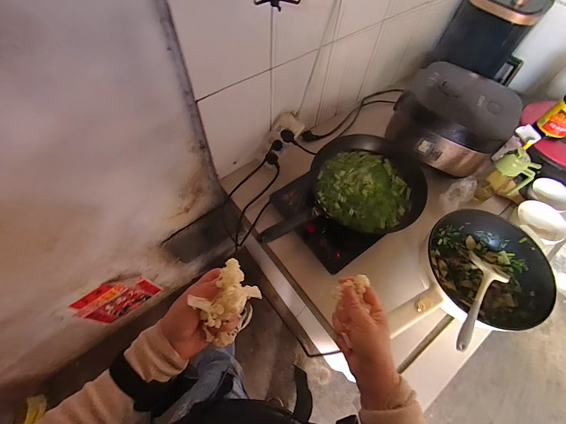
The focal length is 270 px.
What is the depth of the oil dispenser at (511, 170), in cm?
78.8
